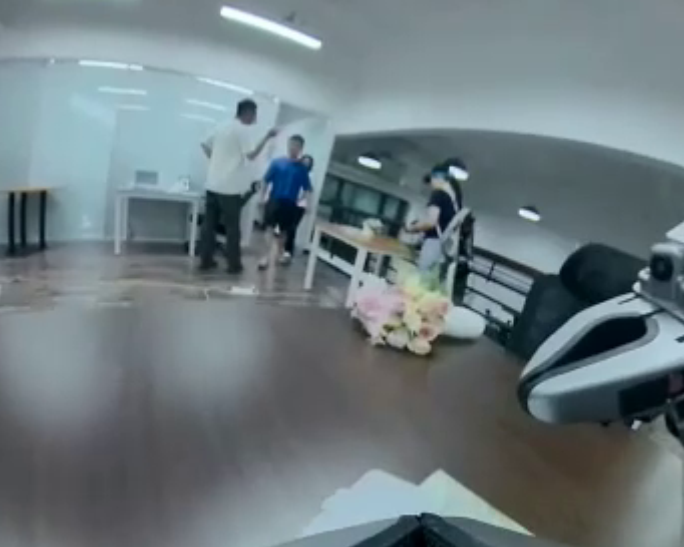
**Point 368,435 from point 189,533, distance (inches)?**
Estimated: 8.4 in.

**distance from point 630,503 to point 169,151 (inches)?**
About 199.8 in.

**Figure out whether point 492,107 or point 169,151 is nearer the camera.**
It's point 492,107.

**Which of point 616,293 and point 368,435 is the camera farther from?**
Point 616,293, by depth.

